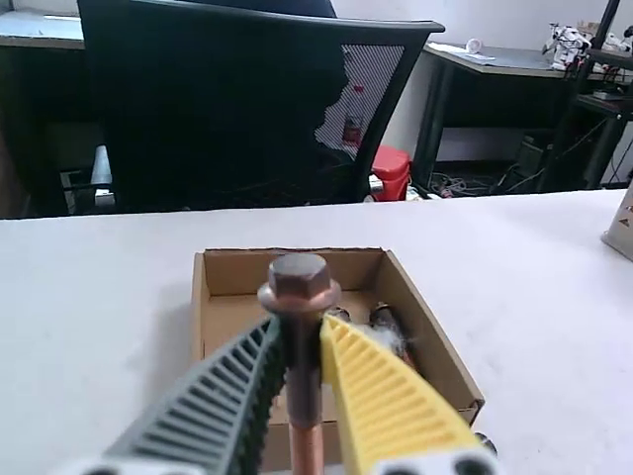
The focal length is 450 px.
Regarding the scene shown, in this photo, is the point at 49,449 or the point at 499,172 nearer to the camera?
the point at 49,449

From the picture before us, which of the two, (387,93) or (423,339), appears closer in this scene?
(423,339)

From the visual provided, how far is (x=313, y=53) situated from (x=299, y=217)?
11.62 inches

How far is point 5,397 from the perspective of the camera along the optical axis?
0.900 feet

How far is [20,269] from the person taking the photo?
1.300 ft

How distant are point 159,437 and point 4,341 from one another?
0.305 m

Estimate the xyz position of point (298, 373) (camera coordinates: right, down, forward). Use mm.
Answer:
(-5, 37, 123)

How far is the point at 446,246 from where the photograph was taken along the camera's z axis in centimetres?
47.9

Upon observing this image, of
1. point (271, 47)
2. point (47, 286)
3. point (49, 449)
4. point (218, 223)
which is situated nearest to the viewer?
point (49, 449)

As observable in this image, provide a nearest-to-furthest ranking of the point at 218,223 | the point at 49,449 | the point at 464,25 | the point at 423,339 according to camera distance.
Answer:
the point at 49,449
the point at 423,339
the point at 218,223
the point at 464,25

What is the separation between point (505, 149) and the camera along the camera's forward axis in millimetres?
2287

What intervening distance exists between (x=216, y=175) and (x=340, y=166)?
21.7 cm

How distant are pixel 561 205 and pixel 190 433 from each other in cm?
63.5

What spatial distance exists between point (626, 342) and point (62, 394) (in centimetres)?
41.2

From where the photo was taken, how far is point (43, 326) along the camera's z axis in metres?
0.333

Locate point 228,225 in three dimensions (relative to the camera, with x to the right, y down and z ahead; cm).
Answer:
(-9.6, -1.7, 49.2)

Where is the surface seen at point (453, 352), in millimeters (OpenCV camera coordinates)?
(87, 71, 282)

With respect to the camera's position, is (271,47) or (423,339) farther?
(271,47)

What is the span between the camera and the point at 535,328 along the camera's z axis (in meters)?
0.366

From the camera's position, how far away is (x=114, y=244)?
44.3 cm

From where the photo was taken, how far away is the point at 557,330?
0.365m

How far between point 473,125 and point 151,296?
2.001 metres

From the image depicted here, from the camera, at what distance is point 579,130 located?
1.810 meters
